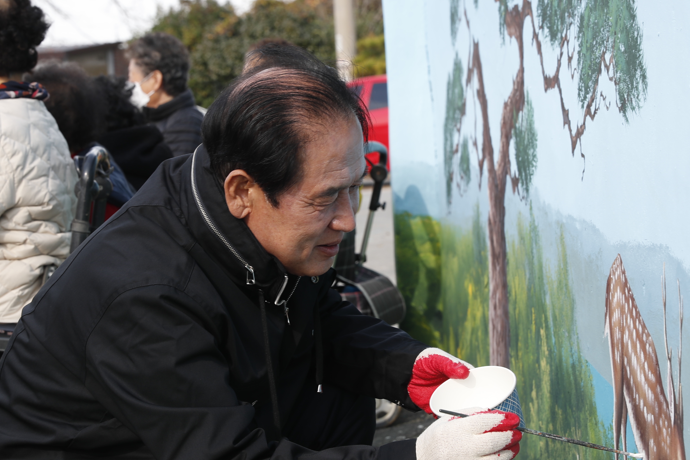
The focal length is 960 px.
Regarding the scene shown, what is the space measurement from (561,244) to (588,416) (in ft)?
1.51

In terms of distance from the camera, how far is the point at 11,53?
3.34 metres

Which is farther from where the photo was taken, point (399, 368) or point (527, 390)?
point (527, 390)

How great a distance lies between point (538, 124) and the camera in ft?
8.87

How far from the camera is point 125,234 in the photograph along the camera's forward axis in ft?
6.58

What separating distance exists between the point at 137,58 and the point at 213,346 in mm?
3890

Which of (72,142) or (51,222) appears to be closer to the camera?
(51,222)

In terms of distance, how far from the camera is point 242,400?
6.85 feet

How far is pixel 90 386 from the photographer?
1.95 meters

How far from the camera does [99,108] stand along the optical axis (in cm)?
435

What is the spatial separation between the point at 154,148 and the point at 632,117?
2946 millimetres

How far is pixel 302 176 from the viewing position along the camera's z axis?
1.91m

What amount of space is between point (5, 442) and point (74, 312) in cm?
35

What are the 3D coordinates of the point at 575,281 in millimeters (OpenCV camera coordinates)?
(585, 132, 2440)

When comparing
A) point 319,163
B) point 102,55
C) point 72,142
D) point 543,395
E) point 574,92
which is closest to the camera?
point 319,163

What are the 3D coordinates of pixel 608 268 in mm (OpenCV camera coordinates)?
(589, 86, 2156)

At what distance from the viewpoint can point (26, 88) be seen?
3301 mm

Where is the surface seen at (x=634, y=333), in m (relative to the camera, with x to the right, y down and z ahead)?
(0.59, 0.21, 1.97)

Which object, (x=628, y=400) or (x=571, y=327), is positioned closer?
(x=628, y=400)

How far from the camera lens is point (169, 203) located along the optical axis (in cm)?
206

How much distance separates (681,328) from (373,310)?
306 centimetres

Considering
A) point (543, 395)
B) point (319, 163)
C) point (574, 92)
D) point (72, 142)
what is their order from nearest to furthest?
point (319, 163)
point (574, 92)
point (543, 395)
point (72, 142)

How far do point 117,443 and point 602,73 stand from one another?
51.2 inches
